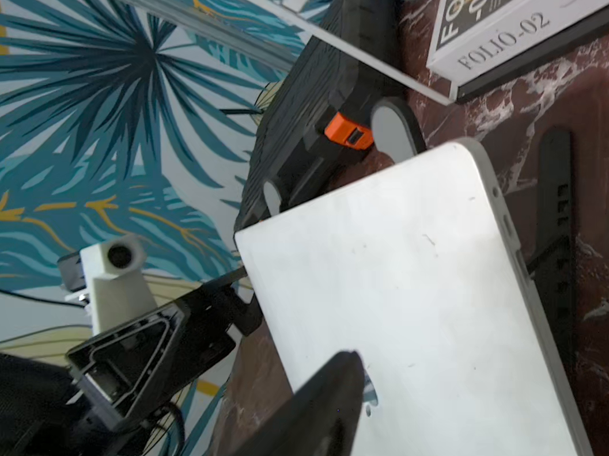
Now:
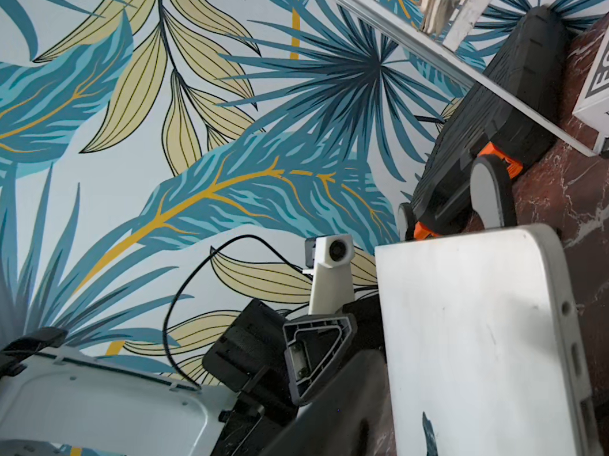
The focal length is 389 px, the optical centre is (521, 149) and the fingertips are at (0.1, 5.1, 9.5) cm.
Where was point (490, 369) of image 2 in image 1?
[430, 268]
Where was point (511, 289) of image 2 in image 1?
[446, 193]
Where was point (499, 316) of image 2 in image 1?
[436, 220]
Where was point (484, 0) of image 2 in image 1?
out of view
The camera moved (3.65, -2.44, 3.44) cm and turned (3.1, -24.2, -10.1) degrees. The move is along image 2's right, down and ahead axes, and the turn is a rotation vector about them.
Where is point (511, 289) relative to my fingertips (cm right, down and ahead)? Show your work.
In image 1: (446, 193)
Lens distortion: small, but non-square pixels can throw off triangulation
Depth by eye ≈ 11.7 cm
Right of the camera ≈ -0.3 cm
Down from the camera ≈ 3.9 cm
Offset = (right, down, depth) - fingertips = (-0.3, 3.9, 11.7) - (0.1, 5.1, 9.5) = (-0.4, -1.2, 2.2) cm
Would the fingertips close on that exact spot? no
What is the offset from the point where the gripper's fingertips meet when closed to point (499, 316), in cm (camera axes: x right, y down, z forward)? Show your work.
In image 1: (436, 220)
Lens distortion: small
Without the rotation = (436, 220) rotated by (-3.1, 24.2, 10.1) degrees = (589, 240)
Parallax in x = 589 - 499 = 90 px
Pixels from centre = 589 - 521 = 68 px
Depth = (focal length * move right - pixels from centre * move ahead) / parallax = (389 * 3.65 - 68 * 3.44) / 90 = (1419.85 - 233.92) / 90 = 1185.93 / 90 = 13.2 cm
Right of the camera ≈ -0.7 cm
Down from the camera ≈ 5.3 cm
Offset = (right, down, depth) - fingertips = (-0.7, 5.3, 13.2) - (0.1, 5.1, 9.5) = (-0.8, 0.2, 3.7) cm
Would the fingertips close on that exact spot? no
